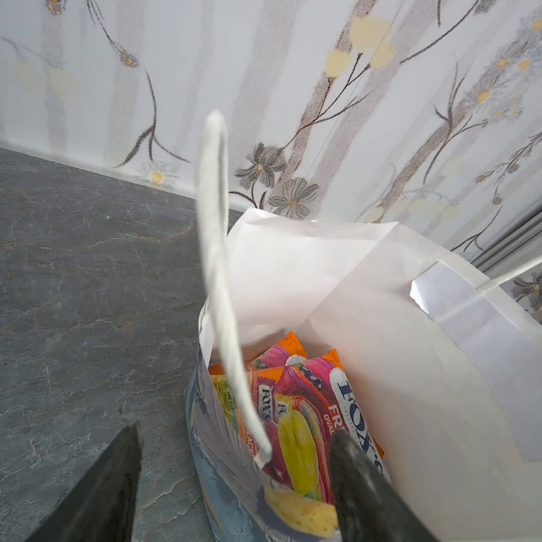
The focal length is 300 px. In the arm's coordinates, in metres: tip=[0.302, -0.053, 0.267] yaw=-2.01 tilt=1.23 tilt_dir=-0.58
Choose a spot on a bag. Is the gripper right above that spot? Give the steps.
Bag: at (492, 427)
Going straight down, the gripper lands at: (128, 521)
Offset right in the image ≈ 0.209 m
Offset up in the image ≈ 0.035 m
Image right, in the arm's axes = (cos(yaw), sin(yaw)) = (cos(-2.01), sin(-2.01)) = (-0.425, -0.905)
Image up, in the arm's axes = (-sin(yaw), cos(yaw)) = (0.905, -0.425)
Move = offset right · image right + offset up · image up = 0.209 · (-0.425, -0.905) + 0.035 · (0.905, -0.425) = (-0.057, -0.204) m
Goal = tip + move = (0.302, -0.053) + (-0.057, -0.204) = (0.245, -0.257) m
Length of the move = √((-0.057)² + (-0.204)²) = 0.212 m
Lined up (within 0.02 m)? 0.212 ≥ 0.02, so no
